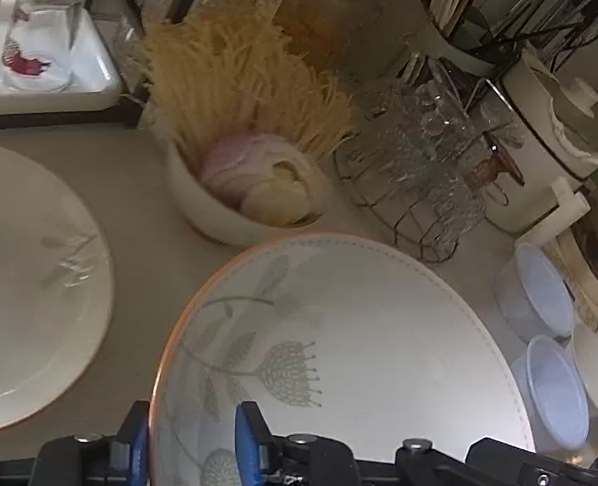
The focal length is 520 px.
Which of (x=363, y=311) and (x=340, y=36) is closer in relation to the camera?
(x=363, y=311)

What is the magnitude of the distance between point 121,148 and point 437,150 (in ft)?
0.86

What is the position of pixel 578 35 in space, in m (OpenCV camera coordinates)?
(0.424, -0.307, 0.649)

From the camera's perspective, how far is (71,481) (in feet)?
0.24

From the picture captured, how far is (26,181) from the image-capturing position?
28.1 cm

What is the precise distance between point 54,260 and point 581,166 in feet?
1.90

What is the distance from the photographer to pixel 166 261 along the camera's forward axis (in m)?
0.34

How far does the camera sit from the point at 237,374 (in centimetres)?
17.9

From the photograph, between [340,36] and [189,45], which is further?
[340,36]

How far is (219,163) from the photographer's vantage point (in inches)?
11.72

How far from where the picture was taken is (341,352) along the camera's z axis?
21.0cm

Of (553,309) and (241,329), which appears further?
(553,309)

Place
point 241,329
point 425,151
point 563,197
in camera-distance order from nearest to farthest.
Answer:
point 241,329
point 425,151
point 563,197

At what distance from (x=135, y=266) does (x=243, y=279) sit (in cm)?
16.8

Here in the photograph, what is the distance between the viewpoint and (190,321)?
6.23 inches

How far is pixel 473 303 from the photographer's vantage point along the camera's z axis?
1.725ft

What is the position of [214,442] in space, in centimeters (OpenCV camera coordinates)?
(-2.6, 6.5, 15.9)

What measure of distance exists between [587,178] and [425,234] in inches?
11.22

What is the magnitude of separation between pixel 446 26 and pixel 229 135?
0.36 m

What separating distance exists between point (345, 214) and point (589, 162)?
339 mm

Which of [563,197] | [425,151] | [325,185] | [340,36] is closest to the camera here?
[325,185]

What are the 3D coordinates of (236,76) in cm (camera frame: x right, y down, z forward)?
(-3.7, -10.8, 32.4)

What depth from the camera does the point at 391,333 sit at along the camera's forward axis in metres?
0.22
